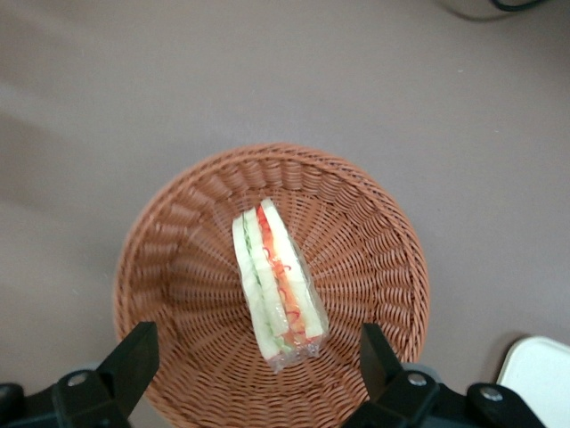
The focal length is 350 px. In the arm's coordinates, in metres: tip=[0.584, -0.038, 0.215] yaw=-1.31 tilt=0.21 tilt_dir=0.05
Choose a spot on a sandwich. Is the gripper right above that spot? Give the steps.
Sandwich: pixel (276, 286)
Where the gripper would land: (265, 291)
Offset right in the picture ≈ 0.008 m
Offset up in the picture ≈ 0.004 m
Picture right, in the arm's axes = (cos(yaw), sin(yaw)) = (cos(-1.31), sin(-1.31)) = (0.258, -0.966)
Picture up, in the arm's axes = (-sin(yaw), cos(yaw)) = (0.966, 0.258)
Move = offset right × picture right + offset up × picture up = 0.008 × (0.258, -0.966) + 0.004 × (0.966, 0.258) = (0.006, -0.007) m
Goal = tip + move = (0.584, -0.038) + (0.006, -0.007) = (0.590, -0.045) m
Distance to move = √(0.006² + (-0.007)²) = 0.009 m
Lined up (within 0.02 m)? 0.009 < 0.02, so yes
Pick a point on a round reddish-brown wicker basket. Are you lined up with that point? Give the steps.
Round reddish-brown wicker basket: pixel (177, 240)
Where the gripper would land: (265, 291)
Offset right in the picture ≈ -0.090 m
Offset up in the picture ≈ 0.040 m
Picture right, in the arm's axes = (cos(yaw), sin(yaw)) = (cos(-1.31), sin(-1.31)) = (0.258, -0.966)
Picture up, in the arm's axes = (-sin(yaw), cos(yaw)) = (0.966, 0.258)
Move = offset right × picture right + offset up × picture up = -0.090 × (0.258, -0.966) + 0.040 × (0.966, 0.258) = (0.015, 0.097) m
Goal = tip + move = (0.584, -0.038) + (0.015, 0.097) = (0.599, 0.059) m
Distance to move = √(0.015² + 0.097²) = 0.098 m
Lined up (within 0.02 m)? 0.098 ≥ 0.02, so no
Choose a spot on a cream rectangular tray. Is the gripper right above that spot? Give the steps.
Cream rectangular tray: pixel (538, 375)
Where the gripper would land: (265, 291)
Offset right in the picture ≈ 0.302 m
Offset up in the picture ≈ -0.120 m
Picture right, in the arm's axes = (cos(yaw), sin(yaw)) = (cos(-1.31), sin(-1.31)) = (0.258, -0.966)
Picture up, in the arm's axes = (-sin(yaw), cos(yaw)) = (0.966, 0.258)
Move = offset right × picture right + offset up × picture up = 0.302 × (0.258, -0.966) + (-0.120) × (0.966, 0.258) = (-0.038, -0.323) m
Goal = tip + move = (0.584, -0.038) + (-0.038, -0.323) = (0.546, -0.361) m
Distance to move = √((-0.038)² + (-0.323)²) = 0.325 m
Lined up (within 0.02 m)? 0.325 ≥ 0.02, so no
